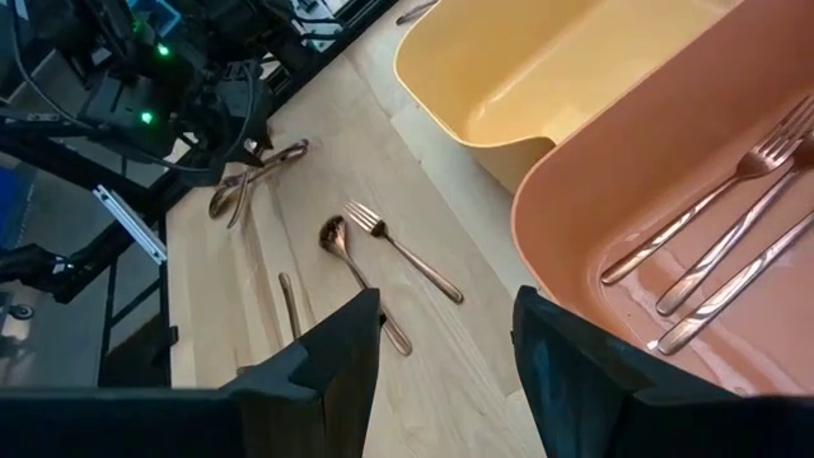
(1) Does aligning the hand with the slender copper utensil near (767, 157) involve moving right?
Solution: yes
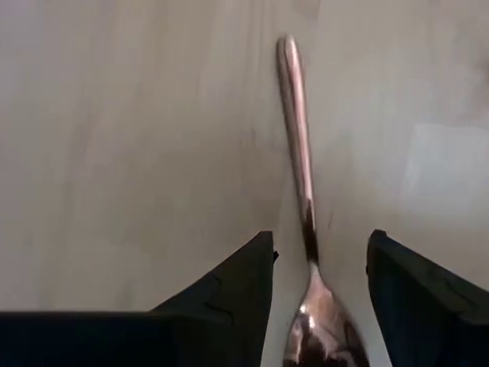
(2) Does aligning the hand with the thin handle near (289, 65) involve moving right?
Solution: no
